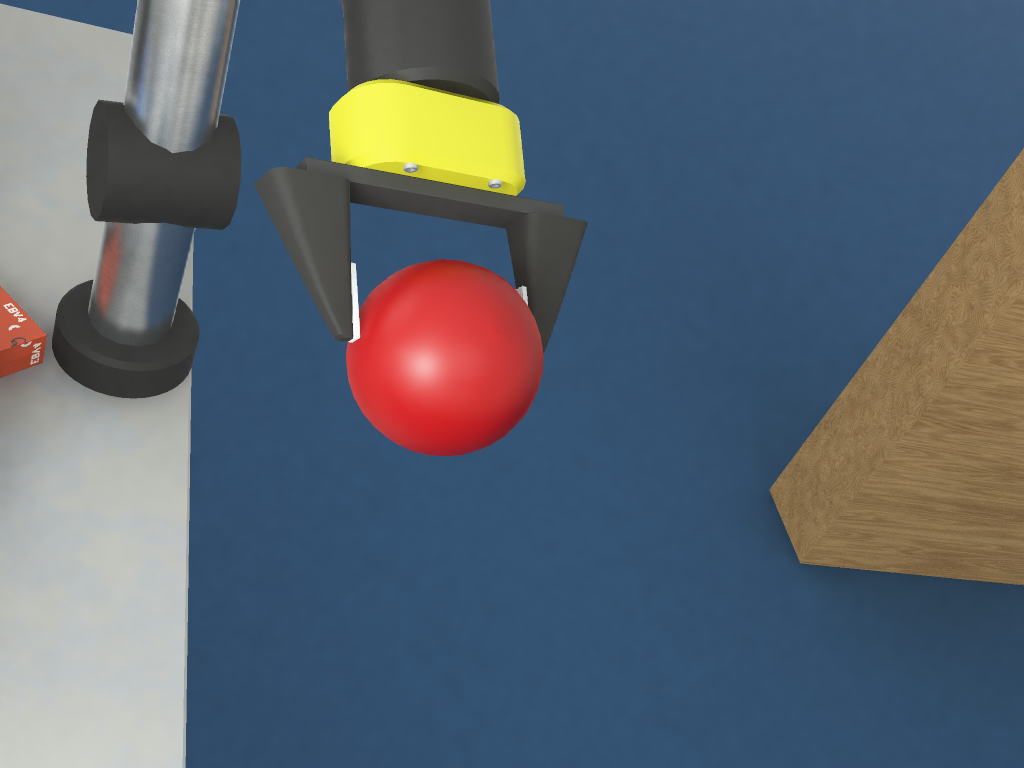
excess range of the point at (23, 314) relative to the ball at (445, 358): 0.454 metres
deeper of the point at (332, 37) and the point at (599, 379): the point at (332, 37)
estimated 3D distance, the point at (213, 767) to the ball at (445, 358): 1.242 metres
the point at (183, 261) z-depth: 0.812 metres
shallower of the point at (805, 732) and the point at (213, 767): the point at (213, 767)
